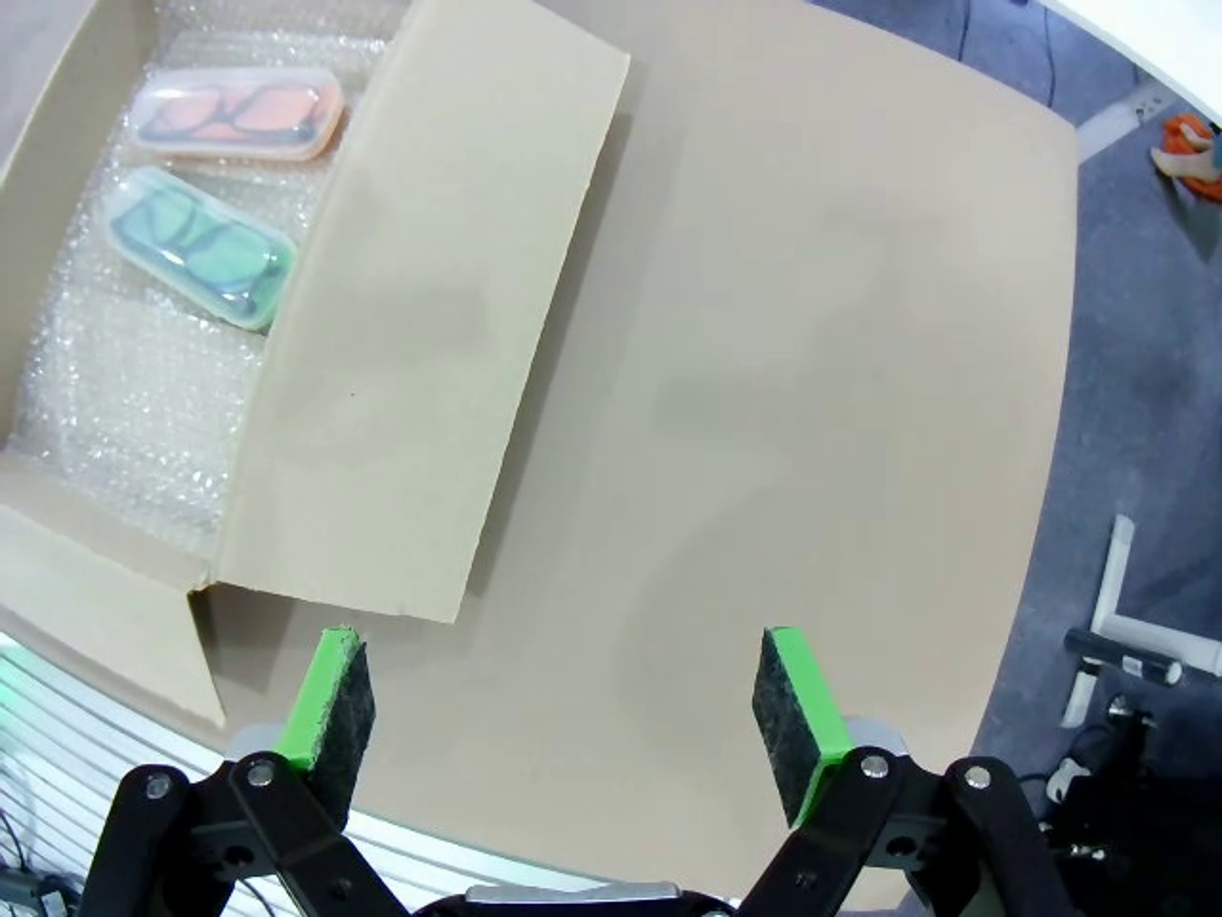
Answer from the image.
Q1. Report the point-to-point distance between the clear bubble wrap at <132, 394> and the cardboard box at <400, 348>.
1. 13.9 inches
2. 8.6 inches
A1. 2. 8.6 inches

